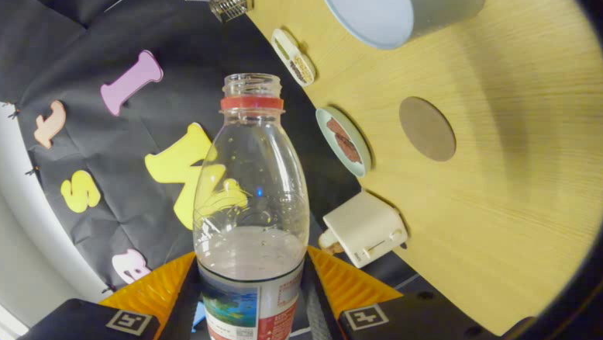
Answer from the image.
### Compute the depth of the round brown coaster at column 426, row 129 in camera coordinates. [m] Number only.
0.320

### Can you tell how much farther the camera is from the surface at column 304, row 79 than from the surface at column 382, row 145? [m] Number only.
0.097

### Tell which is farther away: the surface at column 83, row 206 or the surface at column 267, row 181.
surface at column 83, row 206

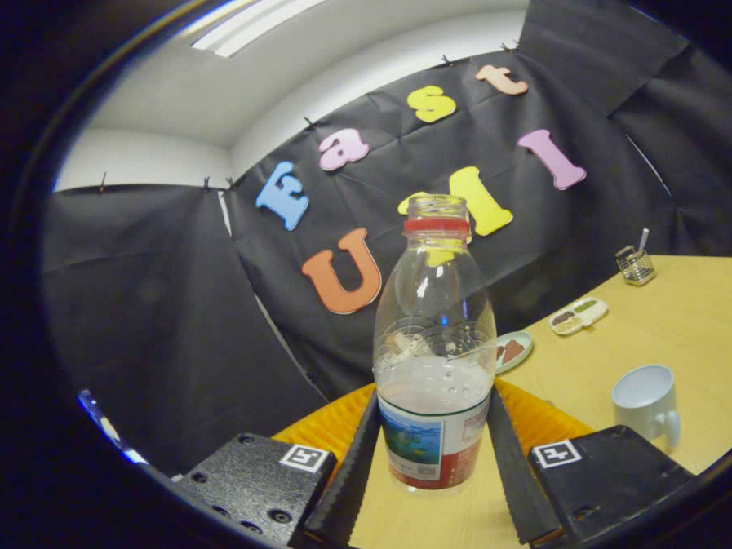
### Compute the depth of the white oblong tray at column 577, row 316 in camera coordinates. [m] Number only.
0.526

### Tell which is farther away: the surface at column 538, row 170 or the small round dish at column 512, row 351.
surface at column 538, row 170

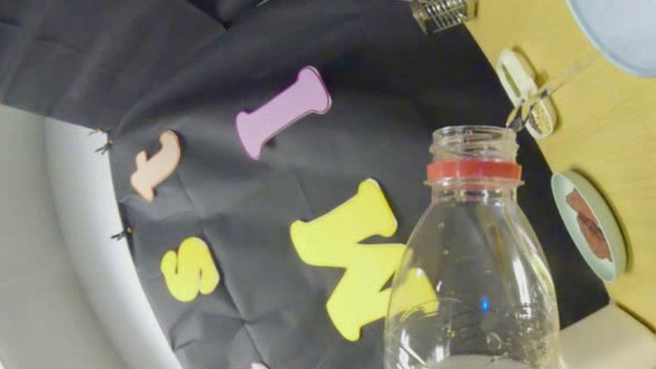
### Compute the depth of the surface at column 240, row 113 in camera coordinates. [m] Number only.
1.096

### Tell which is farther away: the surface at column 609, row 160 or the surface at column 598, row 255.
surface at column 598, row 255

